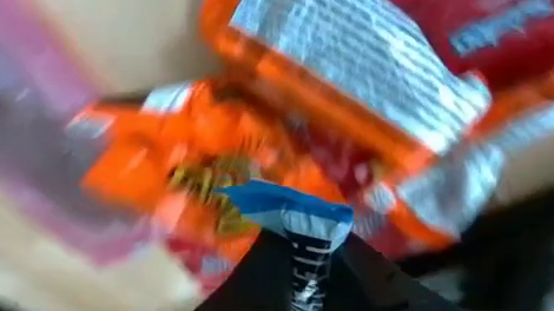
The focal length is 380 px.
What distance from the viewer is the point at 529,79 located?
0.099m

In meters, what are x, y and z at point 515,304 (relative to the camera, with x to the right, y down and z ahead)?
(0.082, 0.051, 0.129)

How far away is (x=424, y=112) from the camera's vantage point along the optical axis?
0.092m

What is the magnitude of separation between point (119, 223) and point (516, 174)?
0.151 m

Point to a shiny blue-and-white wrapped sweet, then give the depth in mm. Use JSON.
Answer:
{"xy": [292, 225], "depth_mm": 83}

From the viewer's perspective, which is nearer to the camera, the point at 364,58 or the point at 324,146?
the point at 364,58

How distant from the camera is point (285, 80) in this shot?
0.093 metres

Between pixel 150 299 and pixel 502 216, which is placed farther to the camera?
pixel 150 299

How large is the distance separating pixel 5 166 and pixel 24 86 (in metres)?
0.037

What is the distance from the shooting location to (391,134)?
9.4cm

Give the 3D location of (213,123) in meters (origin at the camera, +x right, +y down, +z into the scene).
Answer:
(-0.017, -0.009, 0.105)

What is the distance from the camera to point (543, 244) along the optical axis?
0.135m

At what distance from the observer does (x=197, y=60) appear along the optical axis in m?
0.111

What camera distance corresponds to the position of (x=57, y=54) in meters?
0.110

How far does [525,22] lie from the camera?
0.097 metres

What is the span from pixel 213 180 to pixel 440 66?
65 mm

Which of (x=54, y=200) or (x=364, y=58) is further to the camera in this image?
(x=54, y=200)

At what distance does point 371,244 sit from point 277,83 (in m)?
0.079
